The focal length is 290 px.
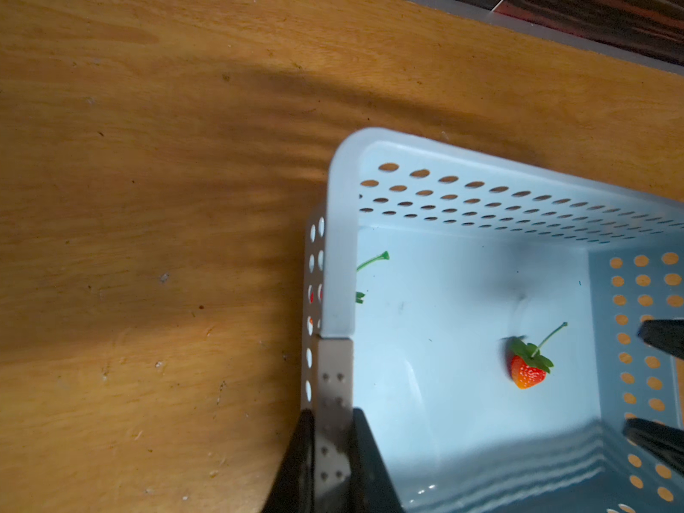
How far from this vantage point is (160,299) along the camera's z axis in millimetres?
146

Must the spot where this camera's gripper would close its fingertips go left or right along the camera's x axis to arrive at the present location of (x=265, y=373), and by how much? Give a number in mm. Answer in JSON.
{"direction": "left", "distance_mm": 37}

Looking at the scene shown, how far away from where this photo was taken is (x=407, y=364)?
19.4cm

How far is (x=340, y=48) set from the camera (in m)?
0.215

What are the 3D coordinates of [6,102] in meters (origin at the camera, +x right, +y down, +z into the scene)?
(-0.166, -0.071, 0.129)

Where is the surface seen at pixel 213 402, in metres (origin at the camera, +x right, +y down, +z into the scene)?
(-0.070, 0.074, 0.150)

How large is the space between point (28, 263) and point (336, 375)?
156 millimetres

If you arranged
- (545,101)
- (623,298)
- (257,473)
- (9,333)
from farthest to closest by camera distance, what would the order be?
1. (545,101)
2. (623,298)
3. (257,473)
4. (9,333)

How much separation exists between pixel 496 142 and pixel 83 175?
307 millimetres

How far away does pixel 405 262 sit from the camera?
198 mm

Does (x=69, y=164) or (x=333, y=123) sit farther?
(x=333, y=123)

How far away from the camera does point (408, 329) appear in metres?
0.196

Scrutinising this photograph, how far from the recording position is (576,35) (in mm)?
354

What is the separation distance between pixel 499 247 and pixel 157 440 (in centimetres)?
25.0

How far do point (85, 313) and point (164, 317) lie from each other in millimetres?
35

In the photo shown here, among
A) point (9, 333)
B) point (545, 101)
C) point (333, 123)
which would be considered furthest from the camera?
point (545, 101)

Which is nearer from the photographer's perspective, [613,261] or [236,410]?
[236,410]

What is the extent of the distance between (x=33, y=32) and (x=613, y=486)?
18.67 inches

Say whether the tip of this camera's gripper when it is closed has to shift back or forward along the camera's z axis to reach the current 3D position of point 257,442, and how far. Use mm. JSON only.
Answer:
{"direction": "forward", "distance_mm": 62}

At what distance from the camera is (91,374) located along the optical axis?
0.130 m

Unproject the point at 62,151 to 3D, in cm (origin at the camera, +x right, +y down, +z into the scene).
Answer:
(-14.3, -5.0, 13.6)

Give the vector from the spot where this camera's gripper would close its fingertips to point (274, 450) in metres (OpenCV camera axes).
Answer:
(-0.032, 0.052, 0.065)

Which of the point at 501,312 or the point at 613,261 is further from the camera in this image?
the point at 613,261

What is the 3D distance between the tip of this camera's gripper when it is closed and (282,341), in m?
0.079

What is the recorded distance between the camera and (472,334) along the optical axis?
0.216 meters

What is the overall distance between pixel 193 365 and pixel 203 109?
0.139m

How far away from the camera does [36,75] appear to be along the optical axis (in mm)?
136
